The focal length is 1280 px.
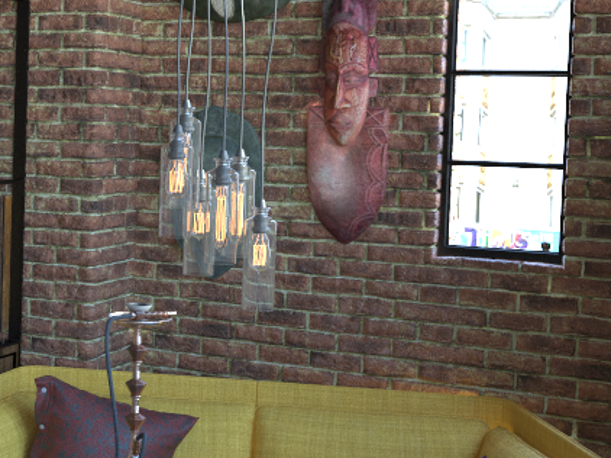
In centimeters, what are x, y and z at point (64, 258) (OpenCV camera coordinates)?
(-86, 11, 457)

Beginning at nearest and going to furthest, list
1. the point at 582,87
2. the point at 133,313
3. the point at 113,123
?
the point at 133,313
the point at 582,87
the point at 113,123

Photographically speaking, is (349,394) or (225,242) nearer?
(225,242)

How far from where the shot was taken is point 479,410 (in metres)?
4.50

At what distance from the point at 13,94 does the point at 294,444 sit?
1599 mm

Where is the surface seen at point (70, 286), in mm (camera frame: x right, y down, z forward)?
(-842, 210, 4566)

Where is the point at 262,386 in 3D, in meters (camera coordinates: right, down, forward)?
(-0.15, 0.55, 4.52)

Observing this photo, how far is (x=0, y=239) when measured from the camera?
14.6 ft

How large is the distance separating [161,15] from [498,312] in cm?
162

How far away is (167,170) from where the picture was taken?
3.00m

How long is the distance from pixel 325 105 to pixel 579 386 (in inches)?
48.9

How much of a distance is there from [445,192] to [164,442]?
4.30 feet

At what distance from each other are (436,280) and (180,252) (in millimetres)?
953

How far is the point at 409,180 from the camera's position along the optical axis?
4.55 m

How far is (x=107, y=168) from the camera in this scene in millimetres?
4604

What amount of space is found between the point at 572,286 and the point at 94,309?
63.5 inches

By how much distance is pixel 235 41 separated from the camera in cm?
471

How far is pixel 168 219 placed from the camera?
301 cm

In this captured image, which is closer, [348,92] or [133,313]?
[133,313]

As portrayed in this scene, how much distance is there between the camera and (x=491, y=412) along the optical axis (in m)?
4.50

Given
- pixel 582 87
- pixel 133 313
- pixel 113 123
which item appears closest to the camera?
pixel 133 313

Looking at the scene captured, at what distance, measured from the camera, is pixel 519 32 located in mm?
4538

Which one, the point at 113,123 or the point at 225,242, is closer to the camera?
the point at 225,242
